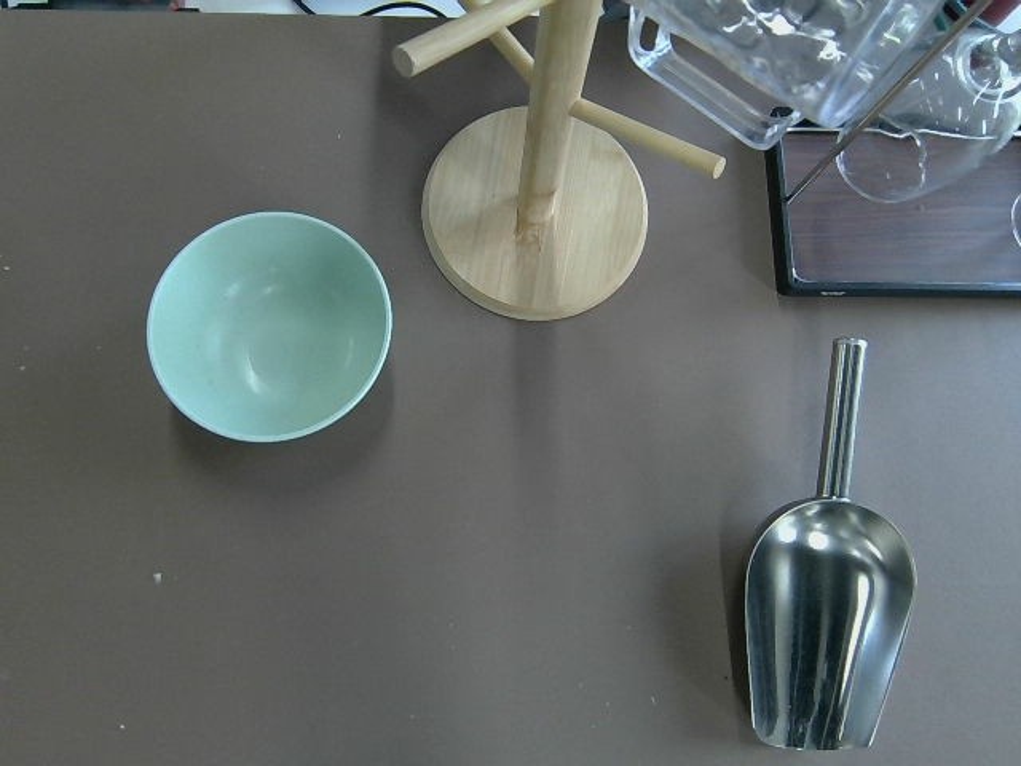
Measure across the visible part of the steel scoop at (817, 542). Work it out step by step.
Real size ≈ 8.5 cm
Endpoints: (758, 535), (910, 554)
Size in pixels = √((910 − 758)² + (554 − 535)²) = 153 px
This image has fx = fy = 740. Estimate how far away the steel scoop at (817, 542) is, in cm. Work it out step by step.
Depth = focal length × real size ÷ size in pixels = 740 × 8.5 ÷ 153 = 41.1 cm
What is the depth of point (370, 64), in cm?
51.7
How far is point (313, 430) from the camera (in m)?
0.400
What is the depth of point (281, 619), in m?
0.433
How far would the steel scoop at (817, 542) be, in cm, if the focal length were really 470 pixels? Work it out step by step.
Depth = focal length × real size ÷ size in pixels = 470 × 8.5 ÷ 153 = 26.1 cm
